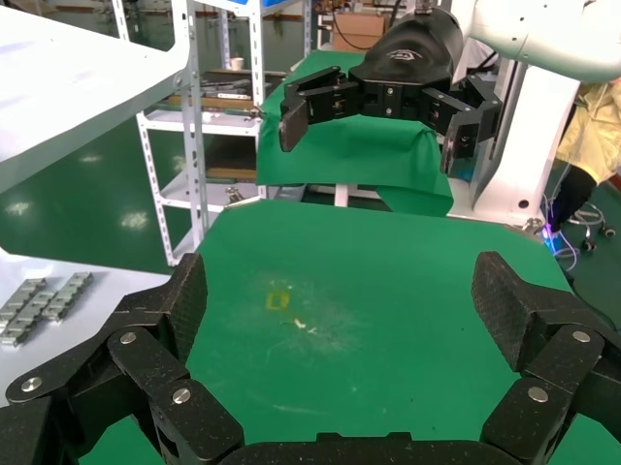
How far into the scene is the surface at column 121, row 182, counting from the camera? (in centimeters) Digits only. 247.4
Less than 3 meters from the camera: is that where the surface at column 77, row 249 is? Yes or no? Yes
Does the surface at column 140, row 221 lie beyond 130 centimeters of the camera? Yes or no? Yes
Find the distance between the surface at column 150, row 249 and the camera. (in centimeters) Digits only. 197.4
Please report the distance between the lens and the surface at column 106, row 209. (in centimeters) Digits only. 221.7
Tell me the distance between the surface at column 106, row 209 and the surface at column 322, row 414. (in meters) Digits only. 2.099
